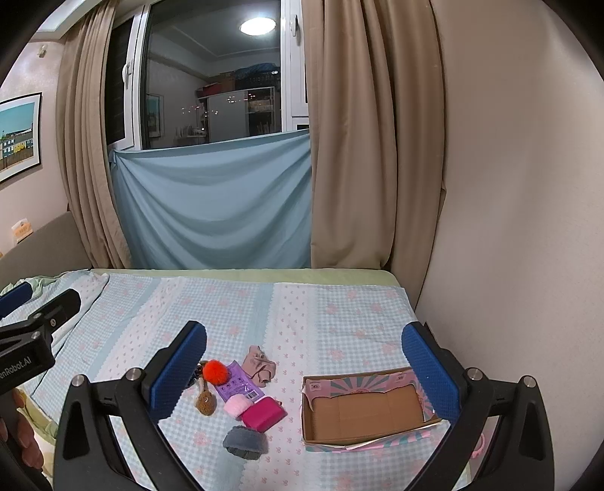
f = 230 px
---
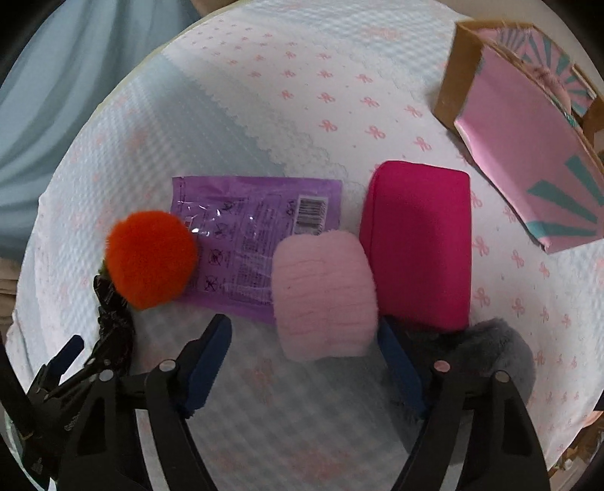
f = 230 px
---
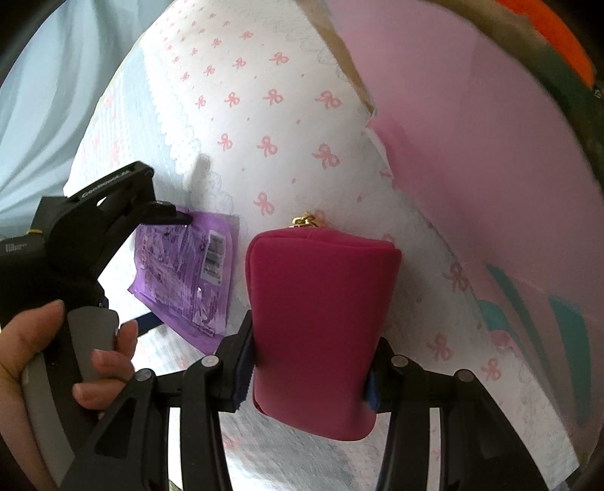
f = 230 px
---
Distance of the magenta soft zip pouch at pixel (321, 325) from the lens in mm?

Somewhere near 81 millimetres.

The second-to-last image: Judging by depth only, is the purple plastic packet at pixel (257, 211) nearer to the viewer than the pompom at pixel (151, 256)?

no

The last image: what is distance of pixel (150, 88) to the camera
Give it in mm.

It's roughly 200 millimetres from the lens.

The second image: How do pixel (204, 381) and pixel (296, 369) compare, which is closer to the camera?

Pixel (204, 381) is in front.

